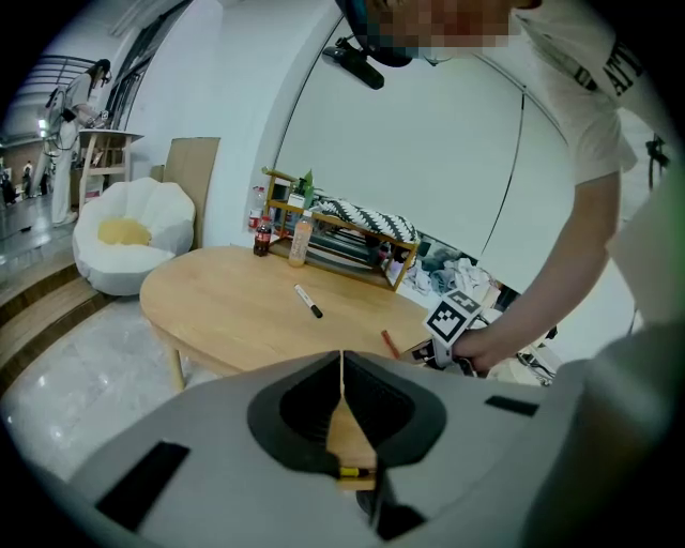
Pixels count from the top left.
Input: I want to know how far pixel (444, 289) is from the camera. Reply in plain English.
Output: Estimated at 114 centimetres.
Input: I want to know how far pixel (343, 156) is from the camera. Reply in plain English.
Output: Estimated at 95 centimetres.
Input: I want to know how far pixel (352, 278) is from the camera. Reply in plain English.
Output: Estimated at 72 centimetres.
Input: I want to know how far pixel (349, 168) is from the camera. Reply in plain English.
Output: Estimated at 98 centimetres.
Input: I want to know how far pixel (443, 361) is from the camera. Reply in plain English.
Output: Estimated at 23 centimetres.
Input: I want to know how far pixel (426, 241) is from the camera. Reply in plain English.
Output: Estimated at 141 centimetres.
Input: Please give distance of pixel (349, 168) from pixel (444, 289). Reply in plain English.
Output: Best guess: 114 centimetres.
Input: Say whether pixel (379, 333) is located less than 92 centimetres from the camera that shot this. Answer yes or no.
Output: yes
